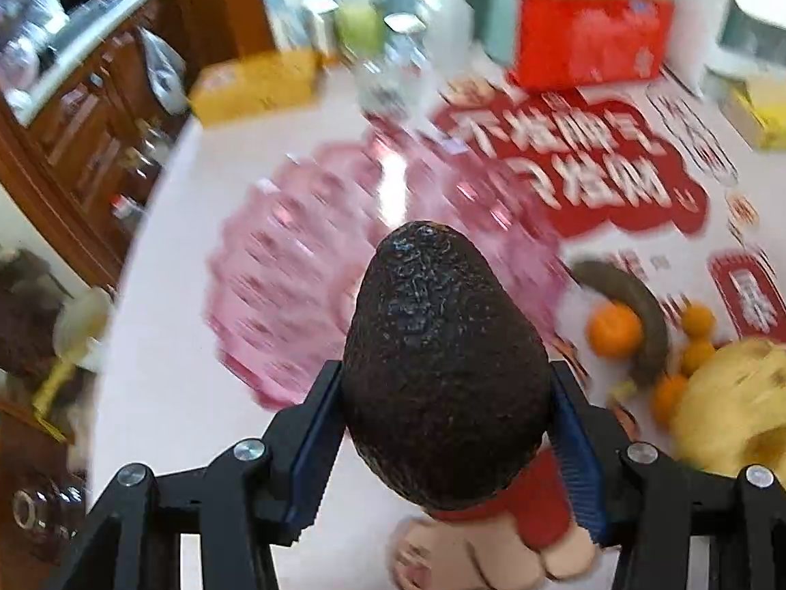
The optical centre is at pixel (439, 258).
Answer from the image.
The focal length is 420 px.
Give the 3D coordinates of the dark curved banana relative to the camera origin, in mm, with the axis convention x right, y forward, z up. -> [158, 341, -19]
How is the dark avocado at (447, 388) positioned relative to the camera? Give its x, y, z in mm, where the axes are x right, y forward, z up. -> [2, 90, -27]
